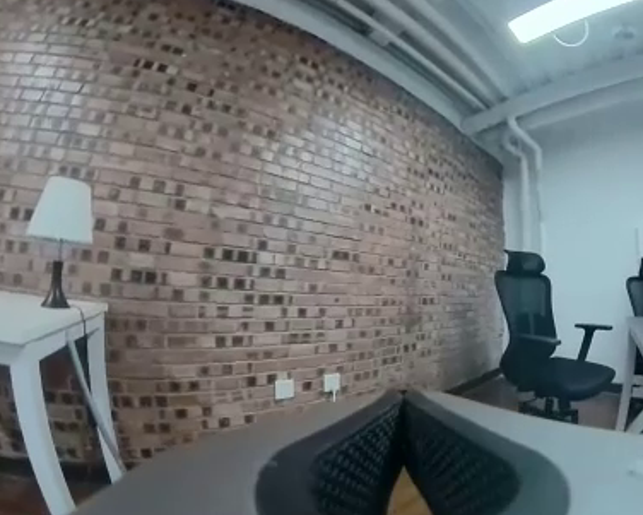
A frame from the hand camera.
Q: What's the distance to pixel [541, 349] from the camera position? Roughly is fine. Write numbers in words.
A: One hundred fourteen centimetres
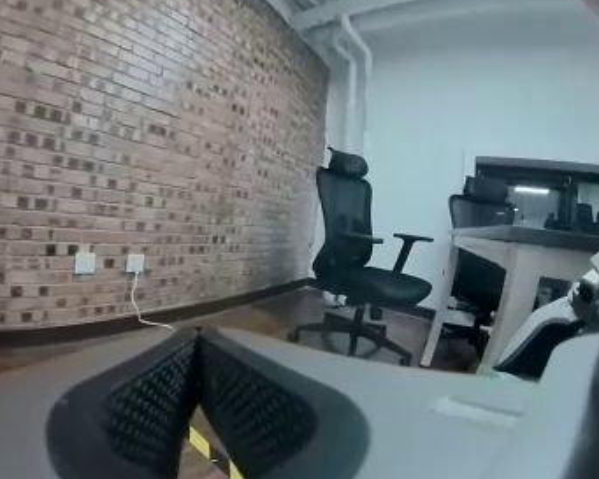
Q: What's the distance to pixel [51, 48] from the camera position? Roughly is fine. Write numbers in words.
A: Fifty-four centimetres
